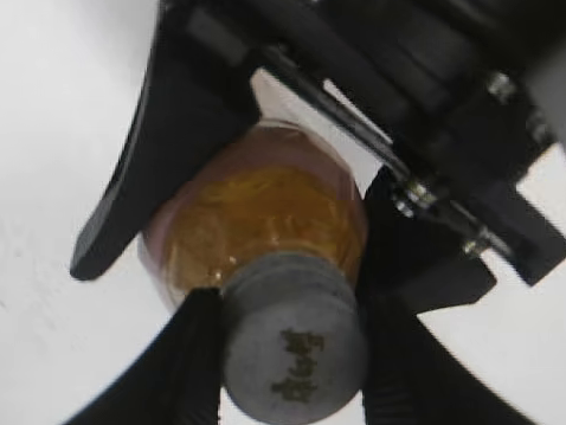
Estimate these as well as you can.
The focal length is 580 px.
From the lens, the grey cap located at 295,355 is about 102 mm away.
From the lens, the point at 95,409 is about 79 mm away.
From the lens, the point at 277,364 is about 102 mm away.
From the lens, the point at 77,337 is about 336 mm away.
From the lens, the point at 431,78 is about 109 mm away.
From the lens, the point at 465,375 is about 85 mm away.
